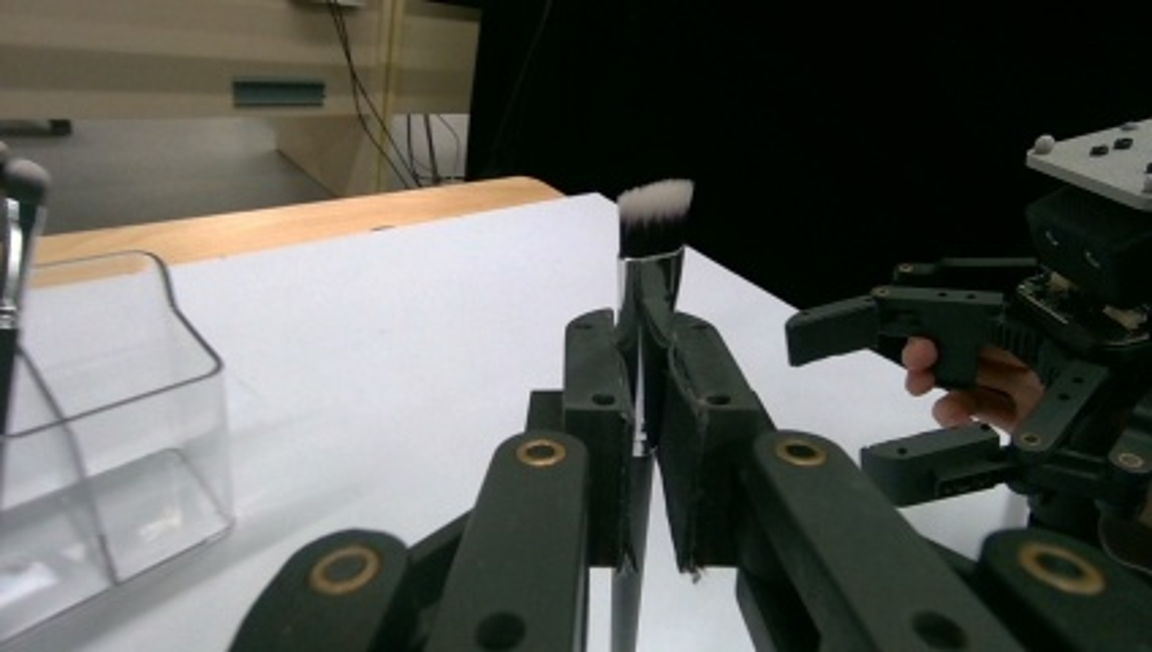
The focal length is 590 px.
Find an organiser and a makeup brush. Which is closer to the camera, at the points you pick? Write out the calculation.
Organiser: pixel (110, 436), depth ≈ 17.7 cm
Makeup brush: pixel (656, 215), depth ≈ 8.5 cm
Comparison: 8.5 < 17.7
Closer to the camera: makeup brush
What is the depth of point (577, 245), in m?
0.549
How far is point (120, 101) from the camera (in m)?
1.183
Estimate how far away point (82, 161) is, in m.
1.627
